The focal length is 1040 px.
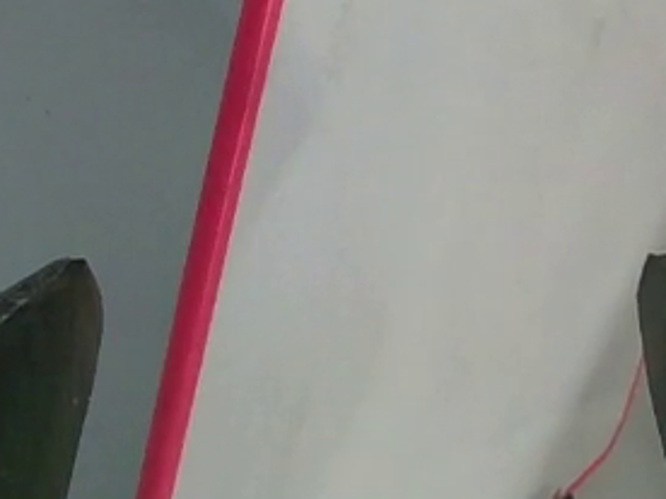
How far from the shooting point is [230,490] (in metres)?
0.235

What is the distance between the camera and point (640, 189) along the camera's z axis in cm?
44.8

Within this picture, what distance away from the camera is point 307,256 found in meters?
0.226

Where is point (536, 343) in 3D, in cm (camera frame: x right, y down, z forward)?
(7.7, 3.5, 39.2)

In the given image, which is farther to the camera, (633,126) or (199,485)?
(633,126)

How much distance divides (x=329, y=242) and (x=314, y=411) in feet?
0.156

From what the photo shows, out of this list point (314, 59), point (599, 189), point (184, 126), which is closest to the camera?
point (314, 59)

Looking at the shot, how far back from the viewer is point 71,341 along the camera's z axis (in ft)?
0.456

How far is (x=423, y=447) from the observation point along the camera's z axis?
0.328 meters

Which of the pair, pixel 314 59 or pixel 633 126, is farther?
pixel 633 126

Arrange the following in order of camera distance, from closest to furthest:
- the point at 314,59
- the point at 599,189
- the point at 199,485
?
the point at 314,59
the point at 199,485
the point at 599,189

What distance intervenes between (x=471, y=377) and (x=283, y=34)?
183 mm

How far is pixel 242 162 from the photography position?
19.1cm

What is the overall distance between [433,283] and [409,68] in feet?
0.251

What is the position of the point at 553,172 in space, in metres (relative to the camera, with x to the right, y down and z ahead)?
(0.073, -0.026, 0.341)

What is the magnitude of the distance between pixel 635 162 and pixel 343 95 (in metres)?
0.242

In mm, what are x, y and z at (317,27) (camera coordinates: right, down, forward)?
(-3, -43, 195)

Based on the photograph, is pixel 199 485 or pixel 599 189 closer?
pixel 199 485

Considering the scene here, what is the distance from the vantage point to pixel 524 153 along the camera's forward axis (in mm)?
311

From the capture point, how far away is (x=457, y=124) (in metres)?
0.264

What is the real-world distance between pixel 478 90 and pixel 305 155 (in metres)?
0.076

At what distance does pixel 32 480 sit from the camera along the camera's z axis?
125 mm

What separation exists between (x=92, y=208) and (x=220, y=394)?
0.674ft
